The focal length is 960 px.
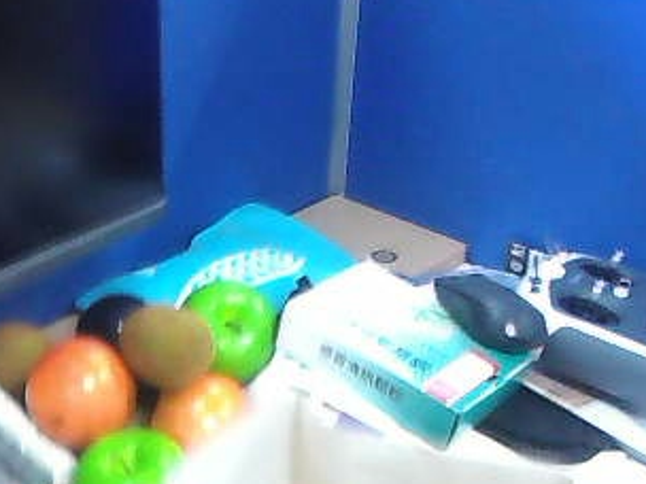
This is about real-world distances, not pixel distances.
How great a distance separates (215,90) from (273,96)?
0.084m

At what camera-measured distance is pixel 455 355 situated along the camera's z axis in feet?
2.224

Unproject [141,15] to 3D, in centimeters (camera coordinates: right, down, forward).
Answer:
(-11.6, -14.5, 62.1)

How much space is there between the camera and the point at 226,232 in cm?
92.1

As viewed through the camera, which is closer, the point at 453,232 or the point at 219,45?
the point at 219,45

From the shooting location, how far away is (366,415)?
66.3cm

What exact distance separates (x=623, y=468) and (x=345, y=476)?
400 millimetres

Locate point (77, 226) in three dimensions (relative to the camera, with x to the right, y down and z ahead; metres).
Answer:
(-0.163, -0.011, 0.633)

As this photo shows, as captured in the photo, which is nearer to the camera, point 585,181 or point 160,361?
point 160,361

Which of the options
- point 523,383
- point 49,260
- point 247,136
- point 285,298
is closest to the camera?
point 49,260

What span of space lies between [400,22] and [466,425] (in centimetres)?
45.8

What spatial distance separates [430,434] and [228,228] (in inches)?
13.90

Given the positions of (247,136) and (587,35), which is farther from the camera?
(247,136)

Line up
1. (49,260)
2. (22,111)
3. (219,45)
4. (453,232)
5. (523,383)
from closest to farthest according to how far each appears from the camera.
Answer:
(22,111) → (49,260) → (523,383) → (219,45) → (453,232)

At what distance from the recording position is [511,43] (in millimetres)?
898

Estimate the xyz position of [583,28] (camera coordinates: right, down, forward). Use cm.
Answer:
(21.3, -17.6, 85.2)

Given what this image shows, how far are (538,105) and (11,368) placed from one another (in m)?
0.514

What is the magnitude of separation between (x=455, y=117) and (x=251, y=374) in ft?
1.232

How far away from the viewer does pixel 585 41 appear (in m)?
0.854

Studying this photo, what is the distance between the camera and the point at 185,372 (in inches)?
25.79

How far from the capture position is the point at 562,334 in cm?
73.0

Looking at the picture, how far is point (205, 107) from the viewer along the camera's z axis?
0.879m

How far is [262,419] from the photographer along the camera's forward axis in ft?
1.053
